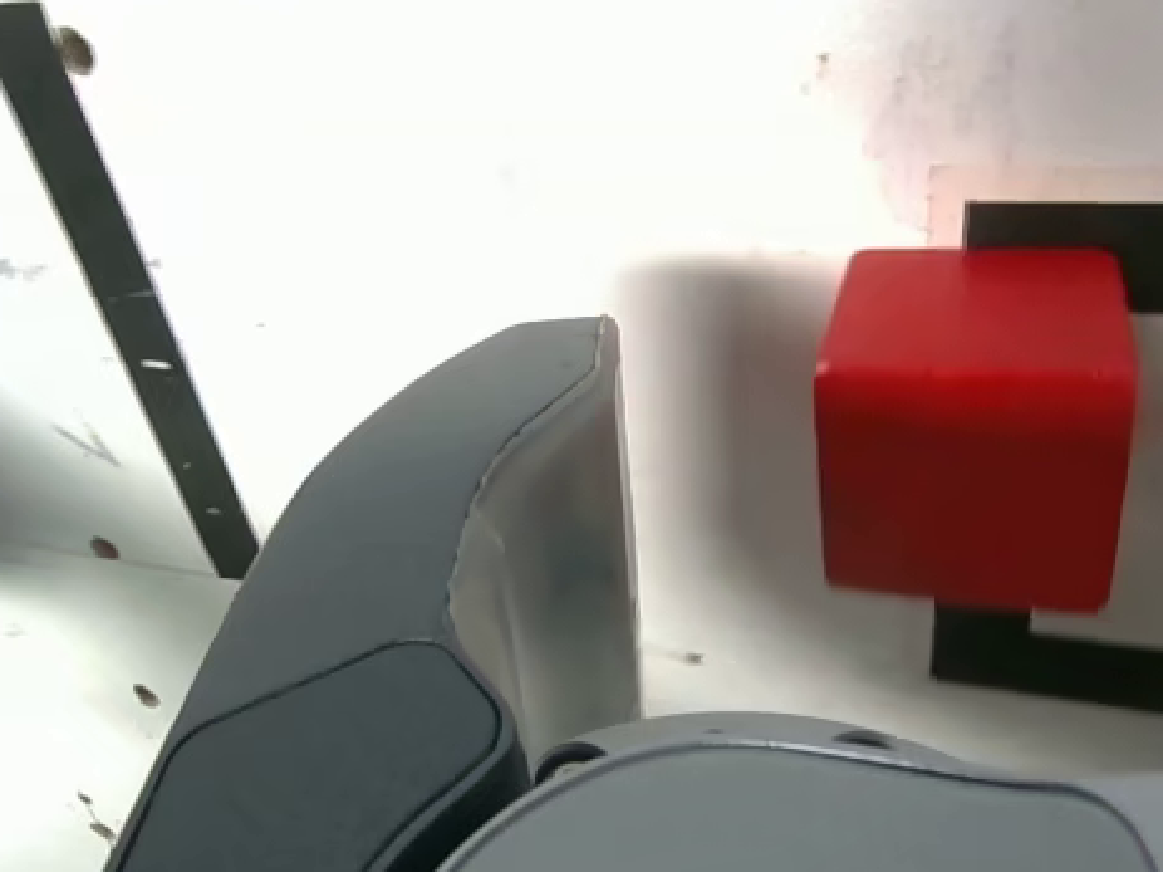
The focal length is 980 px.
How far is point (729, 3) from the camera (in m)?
0.148
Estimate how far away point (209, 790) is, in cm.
6.6
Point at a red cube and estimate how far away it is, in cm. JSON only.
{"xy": [975, 373], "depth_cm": 12.4}
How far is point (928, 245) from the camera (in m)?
0.158
